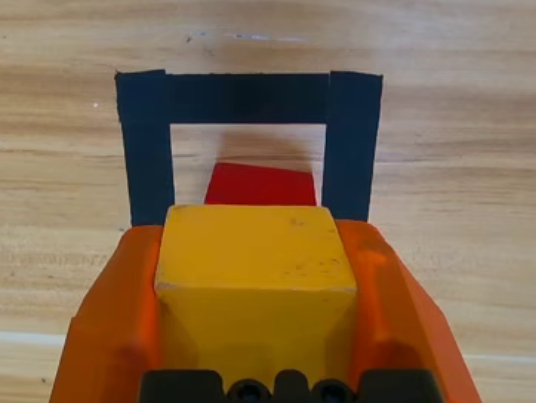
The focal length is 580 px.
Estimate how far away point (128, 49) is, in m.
0.222
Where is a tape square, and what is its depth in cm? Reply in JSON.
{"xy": [144, 147], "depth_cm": 23.9}
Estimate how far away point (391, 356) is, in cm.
10.1
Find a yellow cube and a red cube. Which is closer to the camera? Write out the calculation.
Yellow cube: at (255, 273), depth ≈ 11.8 cm
Red cube: at (262, 184), depth ≈ 22.8 cm
Compare the depths: 11.8 < 22.8
Closer to the camera: yellow cube
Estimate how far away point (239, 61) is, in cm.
22.0
